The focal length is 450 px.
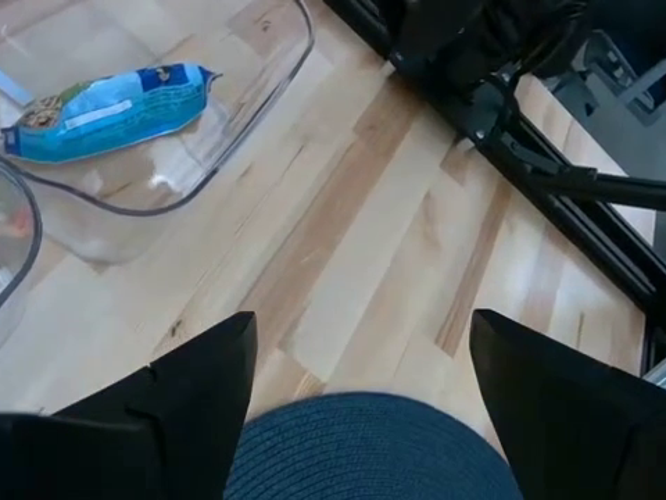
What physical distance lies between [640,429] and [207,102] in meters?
0.308

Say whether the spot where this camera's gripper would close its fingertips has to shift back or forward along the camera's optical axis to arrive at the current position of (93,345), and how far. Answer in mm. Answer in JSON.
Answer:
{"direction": "forward", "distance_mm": 133}

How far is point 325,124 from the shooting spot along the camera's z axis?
1.234 feet

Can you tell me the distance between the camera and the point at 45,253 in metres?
0.245

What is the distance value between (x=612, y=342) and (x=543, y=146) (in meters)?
0.223

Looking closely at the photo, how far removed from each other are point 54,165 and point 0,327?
0.096 meters

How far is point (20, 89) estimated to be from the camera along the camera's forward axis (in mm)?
265

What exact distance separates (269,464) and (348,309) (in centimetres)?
11.7

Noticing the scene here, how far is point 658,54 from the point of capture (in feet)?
5.745

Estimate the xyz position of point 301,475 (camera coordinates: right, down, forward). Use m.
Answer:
(-0.019, 0.138, 0.273)

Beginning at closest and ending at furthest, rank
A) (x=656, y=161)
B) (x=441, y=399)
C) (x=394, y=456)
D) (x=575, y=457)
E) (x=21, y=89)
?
(x=575, y=457) → (x=21, y=89) → (x=394, y=456) → (x=441, y=399) → (x=656, y=161)

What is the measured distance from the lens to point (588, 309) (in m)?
0.476

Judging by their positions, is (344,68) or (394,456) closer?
(394,456)

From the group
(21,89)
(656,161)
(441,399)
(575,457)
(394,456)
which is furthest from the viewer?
(656,161)

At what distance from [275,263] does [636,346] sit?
0.434 meters

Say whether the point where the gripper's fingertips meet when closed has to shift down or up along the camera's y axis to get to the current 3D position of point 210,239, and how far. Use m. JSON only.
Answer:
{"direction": "up", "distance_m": 0.027}

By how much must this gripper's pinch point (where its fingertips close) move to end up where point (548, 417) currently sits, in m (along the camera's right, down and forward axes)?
(0.028, 0.008, -0.033)

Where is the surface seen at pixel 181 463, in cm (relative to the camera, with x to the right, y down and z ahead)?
(-2.2, 3.1, 6.4)

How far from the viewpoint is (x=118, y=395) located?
64mm

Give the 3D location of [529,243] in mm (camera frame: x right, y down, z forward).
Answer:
(201, -6, 461)

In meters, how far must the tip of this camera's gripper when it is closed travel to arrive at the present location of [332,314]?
0.215

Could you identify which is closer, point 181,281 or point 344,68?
point 181,281

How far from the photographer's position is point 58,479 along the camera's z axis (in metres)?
0.039

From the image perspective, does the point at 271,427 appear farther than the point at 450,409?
No

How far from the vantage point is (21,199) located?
24.7 centimetres

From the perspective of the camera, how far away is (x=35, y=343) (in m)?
0.230

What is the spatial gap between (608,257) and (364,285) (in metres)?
0.325
